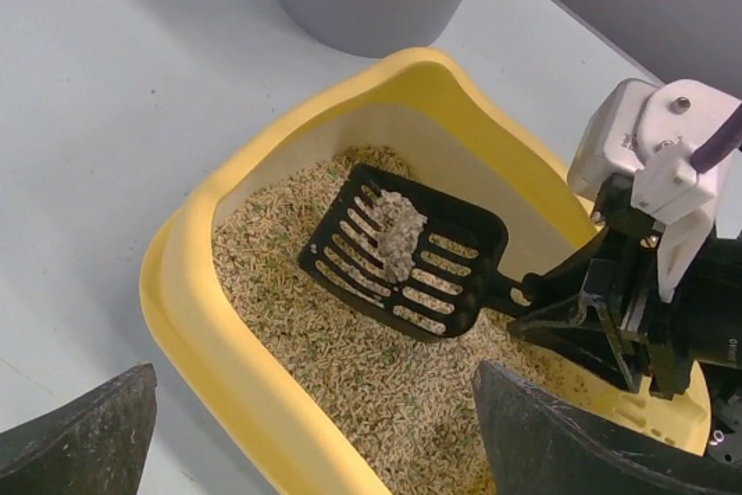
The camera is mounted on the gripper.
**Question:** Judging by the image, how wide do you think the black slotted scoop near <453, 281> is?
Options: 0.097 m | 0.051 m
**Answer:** 0.097 m

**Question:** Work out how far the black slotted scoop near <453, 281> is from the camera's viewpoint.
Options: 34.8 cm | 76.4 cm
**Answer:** 34.8 cm

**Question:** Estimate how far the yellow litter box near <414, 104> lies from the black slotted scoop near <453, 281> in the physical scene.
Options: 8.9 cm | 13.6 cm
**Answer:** 13.6 cm

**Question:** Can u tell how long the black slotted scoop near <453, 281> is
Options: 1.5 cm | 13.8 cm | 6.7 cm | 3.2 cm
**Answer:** 13.8 cm

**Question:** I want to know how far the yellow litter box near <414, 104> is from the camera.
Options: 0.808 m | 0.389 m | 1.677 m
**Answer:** 0.389 m

